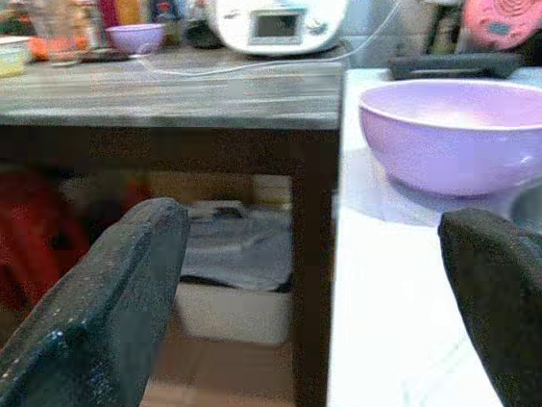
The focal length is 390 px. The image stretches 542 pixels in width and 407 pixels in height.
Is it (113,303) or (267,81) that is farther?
(267,81)

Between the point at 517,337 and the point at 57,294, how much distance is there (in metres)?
0.08

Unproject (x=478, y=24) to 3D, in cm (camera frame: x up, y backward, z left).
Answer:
(29.5, -63.6, -34.2)

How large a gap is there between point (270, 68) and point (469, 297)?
0.70 meters

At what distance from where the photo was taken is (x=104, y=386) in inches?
2.48

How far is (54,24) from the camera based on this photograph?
812 mm

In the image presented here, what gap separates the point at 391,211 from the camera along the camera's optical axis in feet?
0.88

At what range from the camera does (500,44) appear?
0.65 meters

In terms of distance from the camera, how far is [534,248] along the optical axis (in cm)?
7.3

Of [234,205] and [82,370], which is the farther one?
[234,205]

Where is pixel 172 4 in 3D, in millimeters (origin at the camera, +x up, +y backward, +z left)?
(527, -1031, 261)

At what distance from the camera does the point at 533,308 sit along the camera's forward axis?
6.6cm

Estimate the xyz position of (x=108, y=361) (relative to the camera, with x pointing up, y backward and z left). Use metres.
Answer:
(-0.025, -0.063, 0.026)

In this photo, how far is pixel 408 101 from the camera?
1.090 ft

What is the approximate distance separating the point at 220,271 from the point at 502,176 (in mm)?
762

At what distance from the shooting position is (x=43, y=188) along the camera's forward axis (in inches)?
35.36

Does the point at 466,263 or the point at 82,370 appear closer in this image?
the point at 82,370

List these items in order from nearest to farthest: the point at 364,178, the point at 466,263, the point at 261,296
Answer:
the point at 466,263, the point at 364,178, the point at 261,296

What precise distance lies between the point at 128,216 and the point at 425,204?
9.26 inches

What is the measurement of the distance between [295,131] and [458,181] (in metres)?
0.26

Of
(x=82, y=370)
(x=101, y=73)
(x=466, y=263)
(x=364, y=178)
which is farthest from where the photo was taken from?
(x=101, y=73)

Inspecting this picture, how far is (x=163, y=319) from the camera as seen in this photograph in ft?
0.28

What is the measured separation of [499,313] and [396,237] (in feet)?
0.55
